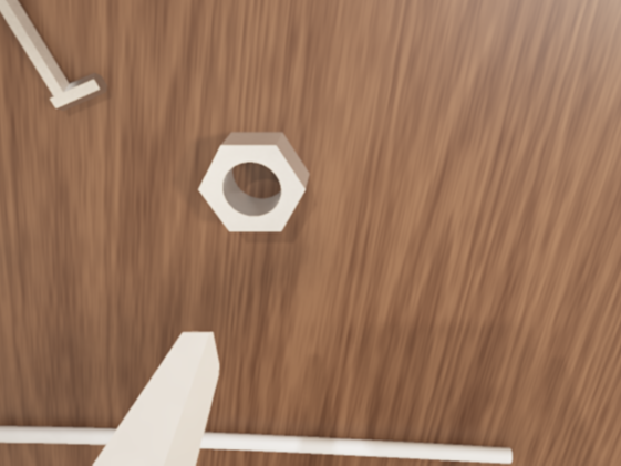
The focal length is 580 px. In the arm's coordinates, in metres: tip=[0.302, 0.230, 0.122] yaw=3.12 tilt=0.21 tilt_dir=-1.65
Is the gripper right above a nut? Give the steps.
Nut: pixel (244, 205)
Where the gripper would land: (400, 183)
Offset right in the picture ≈ -0.046 m
Offset up in the picture ≈ -0.004 m
Picture right, in the arm's axes = (cos(yaw), sin(yaw)) = (cos(3.12), sin(3.12)) = (-1.000, 0.022)
Picture up, in the arm's axes = (-sin(yaw), cos(yaw)) = (-0.022, -1.000)
Move = offset right × picture right + offset up × picture up = -0.046 × (-1.000, 0.022) + (-0.004) × (-0.022, -1.000) = (0.046, 0.003) m
New position = tip + move = (0.302, 0.230) + (0.046, 0.003) = (0.348, 0.233) m
Distance to move = √(0.046² + 0.003²) = 0.046 m
Lined up (within 0.02 m)? 0.046 ≥ 0.02, so no
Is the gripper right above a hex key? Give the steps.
Hex key: pixel (42, 55)
Where the gripper would land: (400, 183)
Offset right in the picture ≈ -0.098 m
Offset up in the picture ≈ 0.037 m
Picture right, in the arm's axes = (cos(yaw), sin(yaw)) = (cos(3.12), sin(3.12)) = (-1.000, 0.022)
Picture up, in the arm's axes = (-sin(yaw), cos(yaw)) = (-0.022, -1.000)
Move = offset right × picture right + offset up × picture up = -0.098 × (-1.000, 0.022) + 0.037 × (-0.022, -1.000) = (0.097, -0.039) m
New position = tip + move = (0.302, 0.230) + (0.097, -0.039) = (0.399, 0.191) m
Distance to move = √(0.097² + (-0.039)²) = 0.105 m
Lined up (within 0.02 m)? 0.105 ≥ 0.02, so no
